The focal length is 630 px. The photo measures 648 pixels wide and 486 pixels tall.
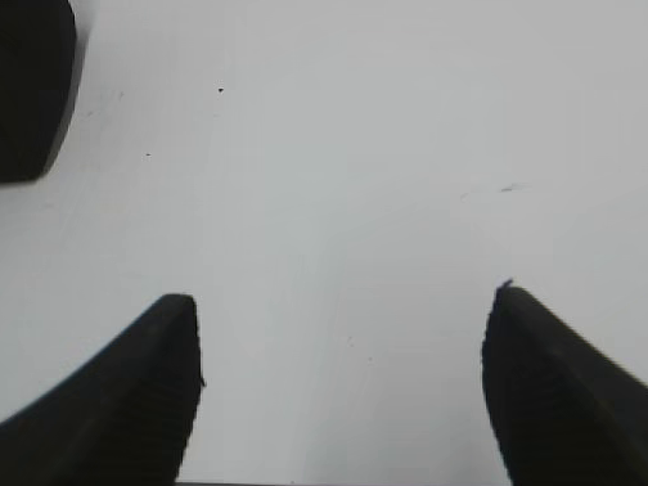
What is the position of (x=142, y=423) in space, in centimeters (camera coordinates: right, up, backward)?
(-2.6, -2.6, -9.3)

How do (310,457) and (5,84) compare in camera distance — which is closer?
(310,457)

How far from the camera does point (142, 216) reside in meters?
0.390

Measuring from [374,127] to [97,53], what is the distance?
0.715 feet

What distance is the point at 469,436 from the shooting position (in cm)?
30.8

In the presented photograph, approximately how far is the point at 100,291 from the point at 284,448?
0.458ft

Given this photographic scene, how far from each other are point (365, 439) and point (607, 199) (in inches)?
7.73

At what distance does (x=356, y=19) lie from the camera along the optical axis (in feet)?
1.527

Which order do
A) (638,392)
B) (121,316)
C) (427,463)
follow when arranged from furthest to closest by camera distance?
(121,316) → (427,463) → (638,392)

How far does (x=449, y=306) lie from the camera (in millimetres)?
342

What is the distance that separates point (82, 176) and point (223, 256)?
11.4 centimetres

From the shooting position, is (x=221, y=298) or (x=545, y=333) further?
(x=221, y=298)

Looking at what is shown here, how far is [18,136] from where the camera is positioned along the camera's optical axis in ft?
1.267

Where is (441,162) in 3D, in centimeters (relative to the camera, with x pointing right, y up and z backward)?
(7.4, 5.0, -39.0)

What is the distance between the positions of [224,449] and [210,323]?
6.7cm

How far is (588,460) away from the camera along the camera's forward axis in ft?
0.257

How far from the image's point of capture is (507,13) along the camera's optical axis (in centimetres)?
45.5

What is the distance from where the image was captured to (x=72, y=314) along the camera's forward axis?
1.183 ft

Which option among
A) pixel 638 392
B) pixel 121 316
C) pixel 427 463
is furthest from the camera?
pixel 121 316

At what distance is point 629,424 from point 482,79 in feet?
1.244

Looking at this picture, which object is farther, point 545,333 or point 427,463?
point 427,463

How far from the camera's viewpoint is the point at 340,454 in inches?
12.21

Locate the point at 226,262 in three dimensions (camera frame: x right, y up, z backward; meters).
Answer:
(-0.056, -0.011, -0.369)
